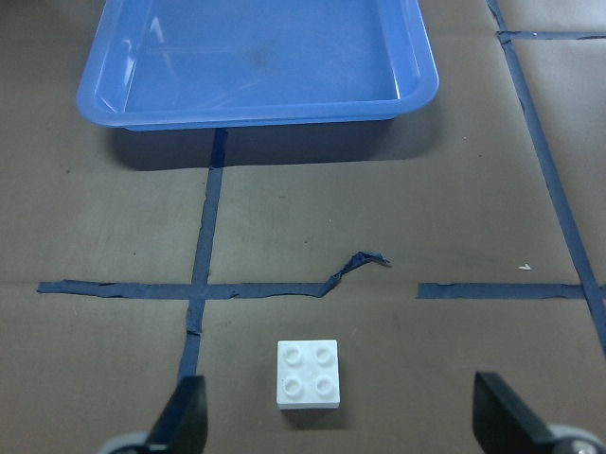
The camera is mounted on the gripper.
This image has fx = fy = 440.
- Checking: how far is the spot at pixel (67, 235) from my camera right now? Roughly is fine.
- approx. 0.29 meters
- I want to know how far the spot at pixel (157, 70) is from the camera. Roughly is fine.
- approx. 0.37 meters
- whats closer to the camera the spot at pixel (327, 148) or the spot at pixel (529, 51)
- the spot at pixel (327, 148)
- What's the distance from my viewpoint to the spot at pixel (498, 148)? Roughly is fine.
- approx. 0.32 meters
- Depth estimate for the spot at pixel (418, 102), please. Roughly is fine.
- approx. 0.30 meters
